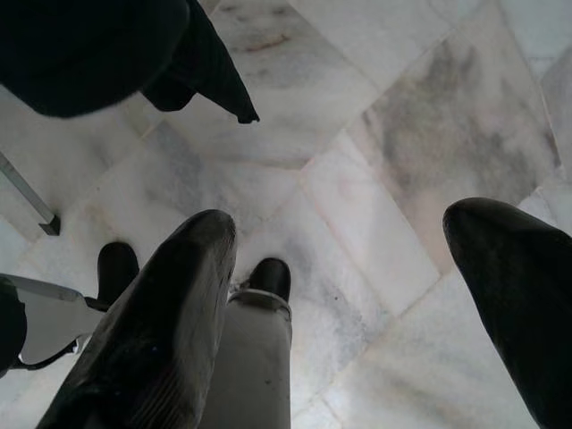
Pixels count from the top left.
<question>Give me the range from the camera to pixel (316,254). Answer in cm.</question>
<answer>63.8</answer>
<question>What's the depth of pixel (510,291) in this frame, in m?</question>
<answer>0.072</answer>
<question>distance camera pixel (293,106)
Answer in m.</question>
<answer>0.648</answer>
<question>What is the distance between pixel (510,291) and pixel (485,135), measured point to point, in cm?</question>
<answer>66.3</answer>
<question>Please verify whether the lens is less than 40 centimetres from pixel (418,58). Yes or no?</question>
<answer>No</answer>
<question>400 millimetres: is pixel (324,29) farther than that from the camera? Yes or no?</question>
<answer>Yes</answer>
